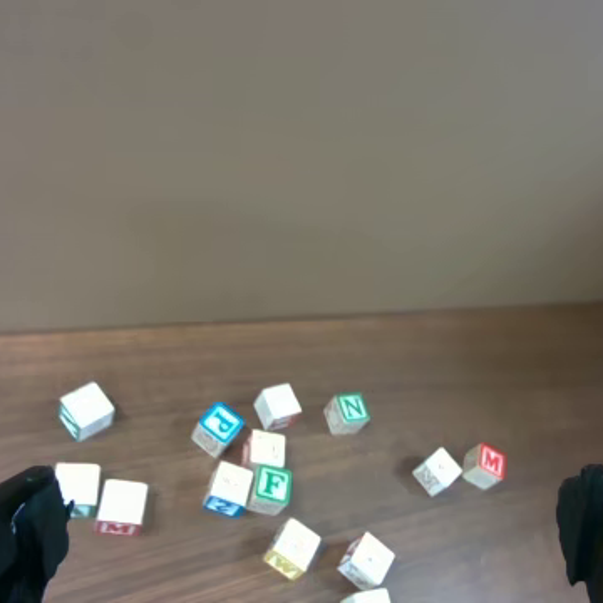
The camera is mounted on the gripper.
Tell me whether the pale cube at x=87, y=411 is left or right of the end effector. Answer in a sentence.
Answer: Horizontally, the pale cube at x=87, y=411 is offset from the gripper to the left.
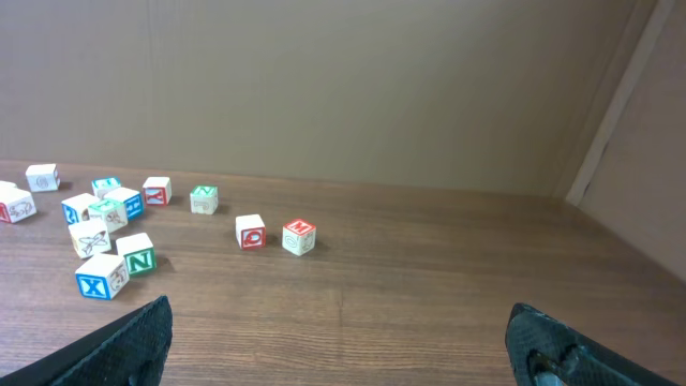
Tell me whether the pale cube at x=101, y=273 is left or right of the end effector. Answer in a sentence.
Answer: Horizontally, the pale cube at x=101, y=273 is offset from the gripper to the left.
